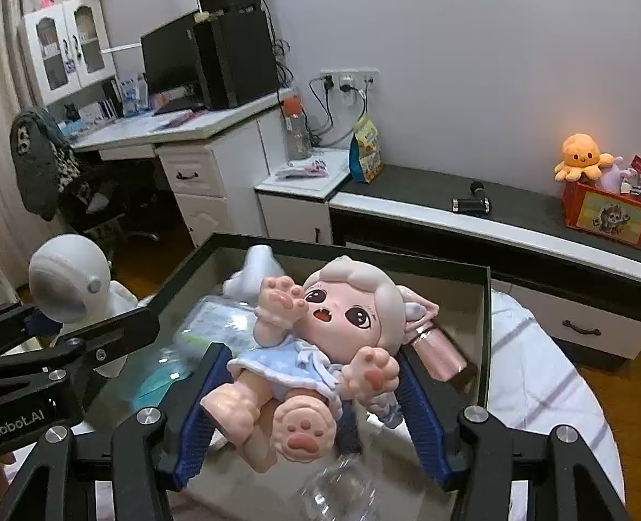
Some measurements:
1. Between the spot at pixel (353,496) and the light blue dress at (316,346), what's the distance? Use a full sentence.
From the spot at pixel (353,496) to the light blue dress at (316,346) it is 13.4 centimetres.
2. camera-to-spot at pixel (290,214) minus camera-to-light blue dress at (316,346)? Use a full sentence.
The additional distance from the camera to the spot at pixel (290,214), beyond the light blue dress at (316,346), is 110.7 centimetres.
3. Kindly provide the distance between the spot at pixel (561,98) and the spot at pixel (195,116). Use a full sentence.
The distance from the spot at pixel (561,98) to the spot at pixel (195,116) is 132.5 centimetres.
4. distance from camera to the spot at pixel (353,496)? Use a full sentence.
In camera coordinates, the spot at pixel (353,496) has a depth of 16.5 centimetres.
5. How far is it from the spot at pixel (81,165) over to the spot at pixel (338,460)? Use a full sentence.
The distance of the spot at pixel (81,165) from the spot at pixel (338,460) is about 192.0 centimetres.
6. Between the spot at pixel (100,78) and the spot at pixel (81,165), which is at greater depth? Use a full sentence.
Of the spot at pixel (100,78) and the spot at pixel (81,165), the one with the larger depth is the spot at pixel (100,78).
